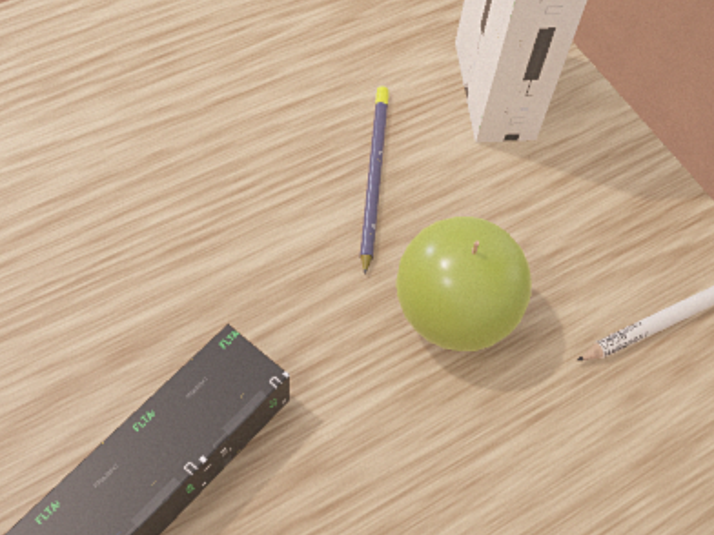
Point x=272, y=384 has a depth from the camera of 20.8 inches.
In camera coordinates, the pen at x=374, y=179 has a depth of 24.9 inches.
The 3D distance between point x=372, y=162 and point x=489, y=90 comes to 3.5 inches.
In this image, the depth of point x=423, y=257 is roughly 21.4 inches.
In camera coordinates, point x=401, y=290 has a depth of 21.9 inches.
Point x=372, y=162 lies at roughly 25.2 inches from the camera.
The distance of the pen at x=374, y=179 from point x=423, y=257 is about 4.2 inches.
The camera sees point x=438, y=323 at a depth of 21.3 inches.
